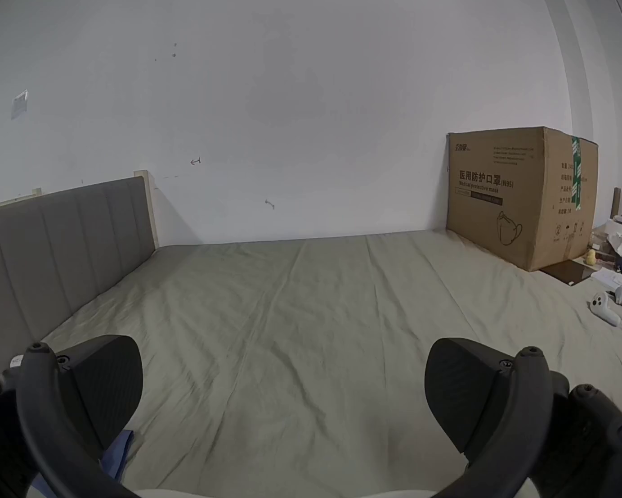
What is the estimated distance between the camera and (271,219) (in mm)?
1168

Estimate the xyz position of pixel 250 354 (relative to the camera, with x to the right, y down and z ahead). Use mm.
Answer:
(-114, 211, 471)

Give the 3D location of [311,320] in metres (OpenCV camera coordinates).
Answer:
(0.003, 0.166, 0.584)

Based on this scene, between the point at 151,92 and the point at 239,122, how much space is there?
1.594 feet

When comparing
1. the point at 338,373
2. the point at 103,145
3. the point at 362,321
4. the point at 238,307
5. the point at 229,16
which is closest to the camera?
the point at 338,373

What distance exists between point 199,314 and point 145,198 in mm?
738

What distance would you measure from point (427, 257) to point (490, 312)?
15.12 inches

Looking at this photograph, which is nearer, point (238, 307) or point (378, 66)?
point (238, 307)

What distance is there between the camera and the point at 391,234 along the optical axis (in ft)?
3.872

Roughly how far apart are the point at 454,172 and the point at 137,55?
1.717m

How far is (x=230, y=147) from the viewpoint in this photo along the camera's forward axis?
103.7cm

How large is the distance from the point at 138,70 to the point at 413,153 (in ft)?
4.702

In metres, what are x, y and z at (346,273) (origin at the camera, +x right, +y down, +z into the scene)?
(0.114, 0.080, 0.809)

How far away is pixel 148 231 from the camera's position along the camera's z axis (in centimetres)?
101.9

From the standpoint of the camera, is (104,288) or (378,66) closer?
(104,288)

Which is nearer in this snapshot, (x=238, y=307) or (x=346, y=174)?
(x=238, y=307)

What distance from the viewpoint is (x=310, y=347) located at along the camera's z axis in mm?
495

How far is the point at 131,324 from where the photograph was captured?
521 mm

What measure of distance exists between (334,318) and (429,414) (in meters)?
0.311

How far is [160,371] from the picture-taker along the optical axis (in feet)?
1.307

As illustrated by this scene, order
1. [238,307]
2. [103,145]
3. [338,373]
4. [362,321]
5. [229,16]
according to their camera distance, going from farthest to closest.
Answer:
[103,145] > [229,16] > [238,307] > [362,321] > [338,373]

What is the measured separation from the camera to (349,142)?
3.554ft

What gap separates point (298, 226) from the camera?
119.1cm
